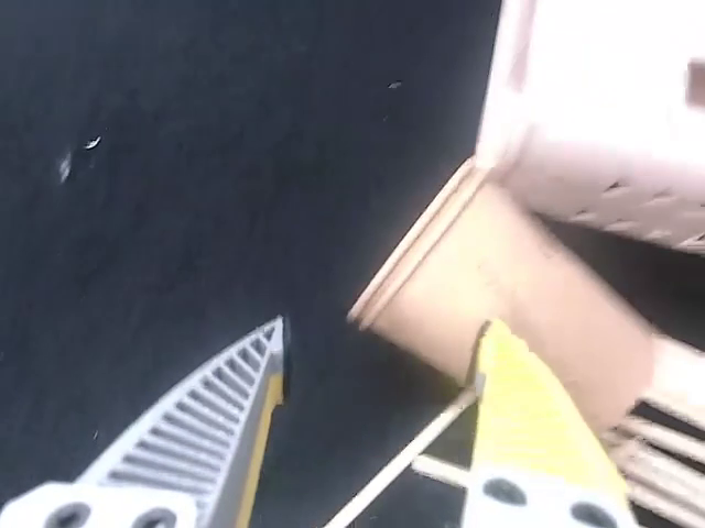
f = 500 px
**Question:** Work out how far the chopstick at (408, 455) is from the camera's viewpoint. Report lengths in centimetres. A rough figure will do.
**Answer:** 21 centimetres

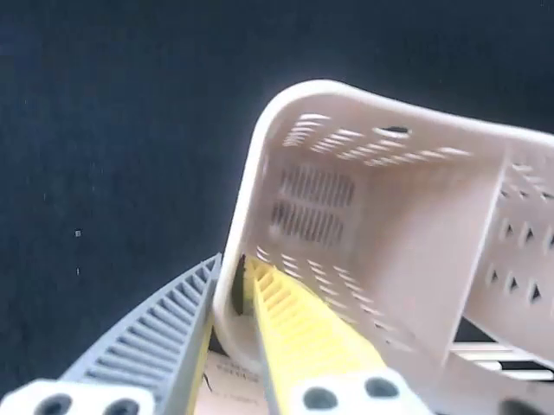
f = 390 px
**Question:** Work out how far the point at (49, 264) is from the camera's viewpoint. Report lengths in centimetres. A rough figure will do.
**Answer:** 26 centimetres

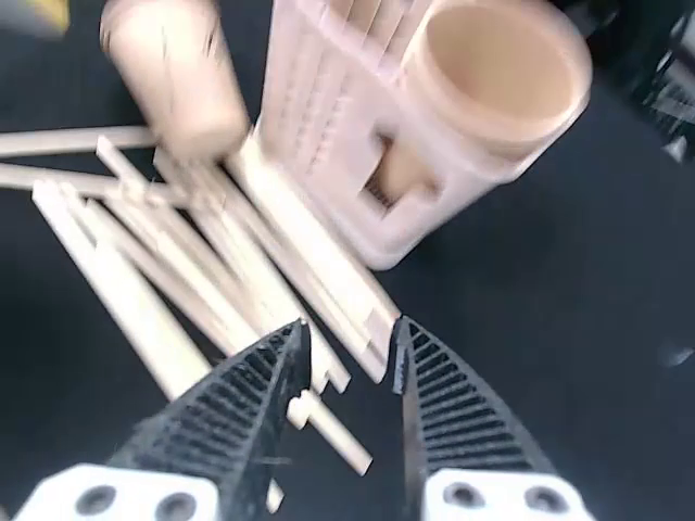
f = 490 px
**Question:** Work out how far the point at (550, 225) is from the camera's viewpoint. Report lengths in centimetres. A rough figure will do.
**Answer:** 39 centimetres

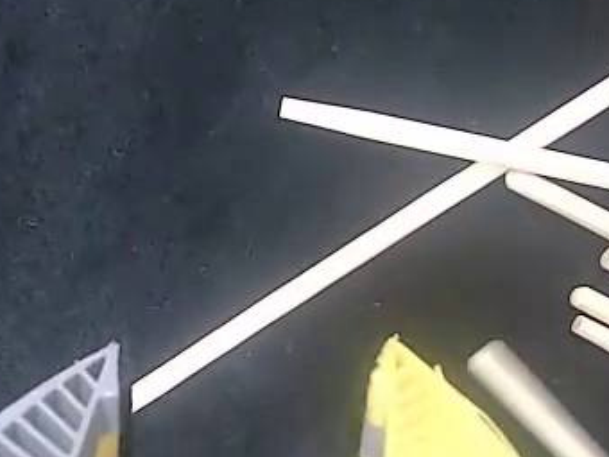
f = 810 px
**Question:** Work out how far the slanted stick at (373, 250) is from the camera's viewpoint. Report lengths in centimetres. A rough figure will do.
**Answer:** 19 centimetres

